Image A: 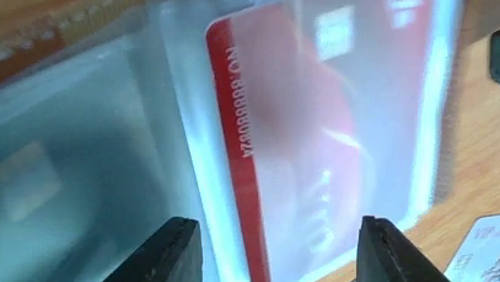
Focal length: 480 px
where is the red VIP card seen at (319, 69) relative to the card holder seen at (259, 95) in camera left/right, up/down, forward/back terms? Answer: 0.5 in to the right / 0.2 in up / 0.2 in forward
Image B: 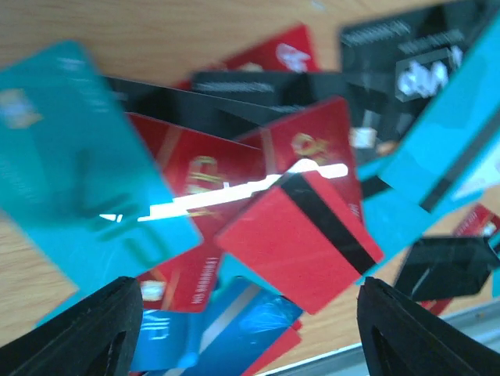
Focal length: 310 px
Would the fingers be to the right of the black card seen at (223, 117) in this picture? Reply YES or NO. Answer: YES
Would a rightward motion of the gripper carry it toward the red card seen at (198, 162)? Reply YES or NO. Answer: NO
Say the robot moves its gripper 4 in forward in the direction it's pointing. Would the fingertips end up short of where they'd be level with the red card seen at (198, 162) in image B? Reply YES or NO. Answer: NO
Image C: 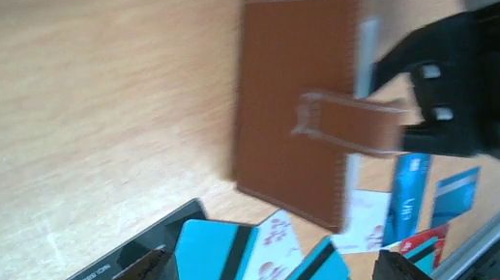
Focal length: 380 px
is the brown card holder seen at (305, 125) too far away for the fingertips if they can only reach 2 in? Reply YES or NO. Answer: YES
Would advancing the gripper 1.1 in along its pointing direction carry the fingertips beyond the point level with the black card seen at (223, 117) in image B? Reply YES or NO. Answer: NO
